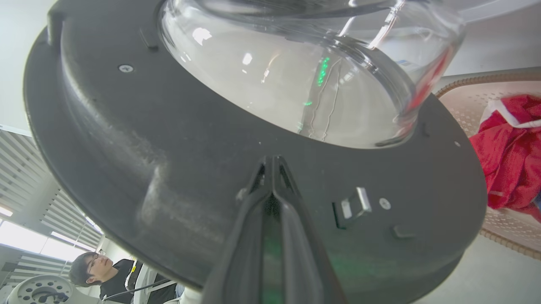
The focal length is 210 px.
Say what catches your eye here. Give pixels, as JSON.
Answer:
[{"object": "person", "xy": [102, 274]}]

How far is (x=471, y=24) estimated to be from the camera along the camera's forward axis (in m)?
0.31

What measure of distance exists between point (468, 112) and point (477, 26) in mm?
190

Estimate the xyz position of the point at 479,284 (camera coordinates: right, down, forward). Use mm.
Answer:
(424, 274, 388)

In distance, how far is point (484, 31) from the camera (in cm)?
31.3

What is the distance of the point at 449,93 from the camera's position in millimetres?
405

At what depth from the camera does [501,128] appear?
1.083 feet

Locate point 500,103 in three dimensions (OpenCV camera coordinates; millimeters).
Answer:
(416, -83, 350)

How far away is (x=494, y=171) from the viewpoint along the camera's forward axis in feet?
1.07

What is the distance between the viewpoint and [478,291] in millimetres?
384

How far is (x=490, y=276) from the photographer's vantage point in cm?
37.4

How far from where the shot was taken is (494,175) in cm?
32.4
